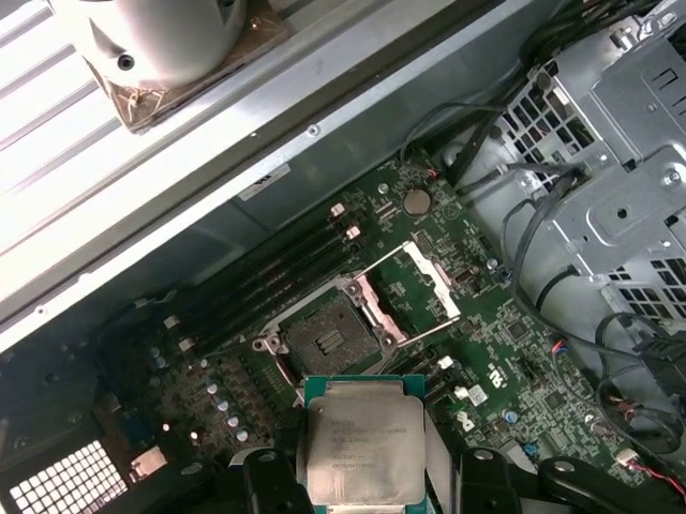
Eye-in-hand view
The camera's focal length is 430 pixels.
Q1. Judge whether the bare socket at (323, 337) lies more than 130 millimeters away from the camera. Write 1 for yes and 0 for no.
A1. 1

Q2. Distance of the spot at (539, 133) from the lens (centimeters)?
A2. Looking through the camera, the spot at (539, 133) is about 29.9 centimeters away.

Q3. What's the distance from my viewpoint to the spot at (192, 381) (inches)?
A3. From the lens, the spot at (192, 381) is about 12.7 inches away.

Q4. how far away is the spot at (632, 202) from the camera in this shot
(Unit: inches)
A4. Along the camera's viewing axis, the spot at (632, 202) is 9.6 inches out.

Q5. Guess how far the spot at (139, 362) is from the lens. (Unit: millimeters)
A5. From the viewpoint of this photo, the spot at (139, 362) is 324 millimeters away.

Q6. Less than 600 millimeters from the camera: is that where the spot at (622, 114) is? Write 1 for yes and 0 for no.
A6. 1

